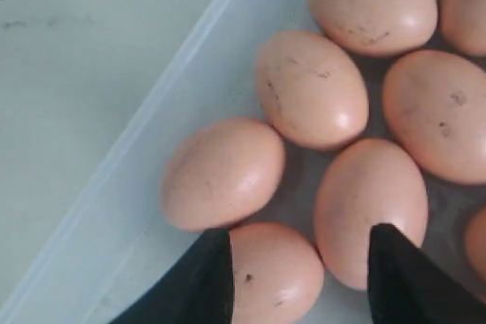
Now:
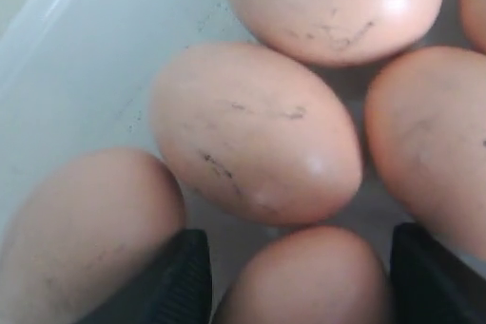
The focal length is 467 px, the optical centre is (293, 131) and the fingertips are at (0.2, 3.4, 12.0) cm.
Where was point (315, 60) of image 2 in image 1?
[351, 49]
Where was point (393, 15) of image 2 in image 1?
[403, 29]
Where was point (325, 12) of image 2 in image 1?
[363, 21]
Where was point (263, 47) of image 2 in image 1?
[323, 36]
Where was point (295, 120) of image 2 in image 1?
[321, 77]
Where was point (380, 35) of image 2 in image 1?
[393, 40]
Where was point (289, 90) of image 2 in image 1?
[325, 60]
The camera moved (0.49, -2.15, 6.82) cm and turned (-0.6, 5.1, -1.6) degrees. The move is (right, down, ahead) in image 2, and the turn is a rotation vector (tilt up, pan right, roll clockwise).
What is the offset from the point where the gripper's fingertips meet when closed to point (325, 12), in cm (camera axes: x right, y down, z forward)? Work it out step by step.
Same point in image 1: (363, 21)
Lens distortion: small
Without the rotation = (363, 21) rotated by (0.6, -5.1, 1.6) degrees = (324, 18)
Shift in y = 18 − 12 = 6 px, too small to triangulate
Depth by eye ≈ 10.5 cm
Right of the camera = (x − centre x) × depth ÷ focal length = (325 − 293) × 10.5 ÷ 467 = 0.7 cm
Down from the camera = (y − centre y) × depth ÷ focal length = (12 − 131) × 10.5 ÷ 467 = -2.7 cm
Offset = (right, down, depth) − fingertips = (0.7, -2.7, 10.5) − (0.2, 3.4, 12.0) = (0.5, -6.1, -1.5) cm
Between the fingers? no
